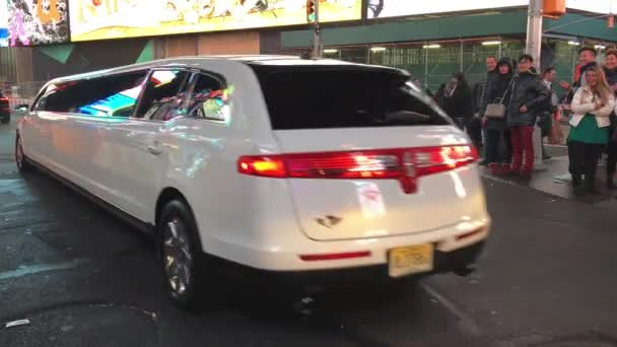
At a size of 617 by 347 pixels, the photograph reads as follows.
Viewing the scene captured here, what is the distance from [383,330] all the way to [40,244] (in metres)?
3.51

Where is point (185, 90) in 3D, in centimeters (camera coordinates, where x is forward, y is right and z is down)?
(429, -88, -59)

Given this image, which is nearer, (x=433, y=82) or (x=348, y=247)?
(x=348, y=247)

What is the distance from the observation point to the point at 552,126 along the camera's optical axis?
35.6 feet

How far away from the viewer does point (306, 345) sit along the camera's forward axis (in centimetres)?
350

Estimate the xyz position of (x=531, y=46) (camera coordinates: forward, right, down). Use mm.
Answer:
(9938, 3693, -2111)

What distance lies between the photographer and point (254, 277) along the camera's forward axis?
10.9ft

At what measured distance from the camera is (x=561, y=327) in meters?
3.76

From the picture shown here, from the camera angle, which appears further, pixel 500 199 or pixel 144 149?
pixel 500 199

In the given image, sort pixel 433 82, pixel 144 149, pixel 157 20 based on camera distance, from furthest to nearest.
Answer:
1. pixel 157 20
2. pixel 433 82
3. pixel 144 149

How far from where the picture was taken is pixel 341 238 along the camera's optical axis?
10.7ft

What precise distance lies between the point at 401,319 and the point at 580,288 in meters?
1.53

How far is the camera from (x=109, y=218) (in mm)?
6484

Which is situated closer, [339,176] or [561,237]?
[339,176]

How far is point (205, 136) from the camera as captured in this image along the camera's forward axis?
3719 millimetres

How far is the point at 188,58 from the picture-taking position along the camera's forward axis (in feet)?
15.1

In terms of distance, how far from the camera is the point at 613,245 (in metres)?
5.55

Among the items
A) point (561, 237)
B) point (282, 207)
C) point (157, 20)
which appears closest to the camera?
point (282, 207)

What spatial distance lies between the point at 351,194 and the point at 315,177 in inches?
8.9

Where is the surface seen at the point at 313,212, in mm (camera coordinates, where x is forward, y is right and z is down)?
(3234, 25, 211)

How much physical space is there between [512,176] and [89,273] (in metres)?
6.44

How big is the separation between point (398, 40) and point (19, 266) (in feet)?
78.5

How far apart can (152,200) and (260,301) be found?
1123mm
